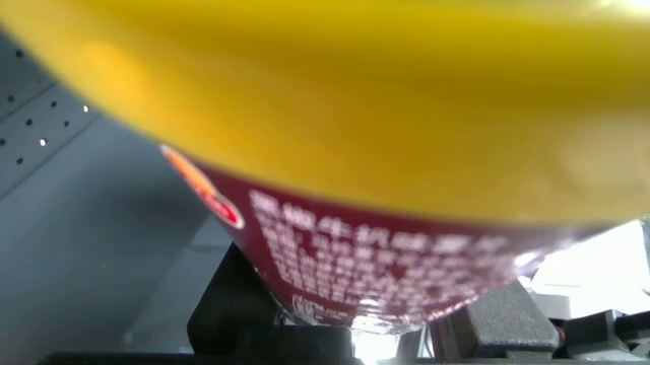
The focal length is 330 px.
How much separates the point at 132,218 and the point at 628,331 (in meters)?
0.454

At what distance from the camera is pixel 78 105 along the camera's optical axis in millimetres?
309

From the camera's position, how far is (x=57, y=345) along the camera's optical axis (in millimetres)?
223

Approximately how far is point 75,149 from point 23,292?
0.443 ft

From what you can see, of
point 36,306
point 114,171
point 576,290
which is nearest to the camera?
point 36,306

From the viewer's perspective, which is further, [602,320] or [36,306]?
[602,320]

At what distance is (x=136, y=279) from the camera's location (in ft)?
0.844

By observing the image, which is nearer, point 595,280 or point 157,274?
point 157,274

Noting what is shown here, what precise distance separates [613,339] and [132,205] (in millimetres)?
455

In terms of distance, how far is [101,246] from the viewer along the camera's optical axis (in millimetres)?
267

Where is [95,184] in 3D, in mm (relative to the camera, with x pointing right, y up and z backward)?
(-205, 2, -297)

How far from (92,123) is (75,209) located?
10.3 cm

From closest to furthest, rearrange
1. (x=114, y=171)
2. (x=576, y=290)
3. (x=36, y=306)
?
(x=36, y=306)
(x=114, y=171)
(x=576, y=290)

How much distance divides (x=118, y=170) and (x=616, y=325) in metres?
0.490

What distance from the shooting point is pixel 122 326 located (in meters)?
0.236

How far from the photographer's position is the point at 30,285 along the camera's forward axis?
0.241 metres

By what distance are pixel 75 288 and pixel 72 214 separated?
0.217ft

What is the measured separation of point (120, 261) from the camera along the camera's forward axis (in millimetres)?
263

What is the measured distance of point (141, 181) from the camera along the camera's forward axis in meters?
0.309

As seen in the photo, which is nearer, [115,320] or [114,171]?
[115,320]

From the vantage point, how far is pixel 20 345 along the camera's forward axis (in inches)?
8.67

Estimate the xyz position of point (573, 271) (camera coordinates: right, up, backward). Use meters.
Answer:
(0.343, -0.119, -0.465)

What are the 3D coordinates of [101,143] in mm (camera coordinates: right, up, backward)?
(-219, 41, -325)
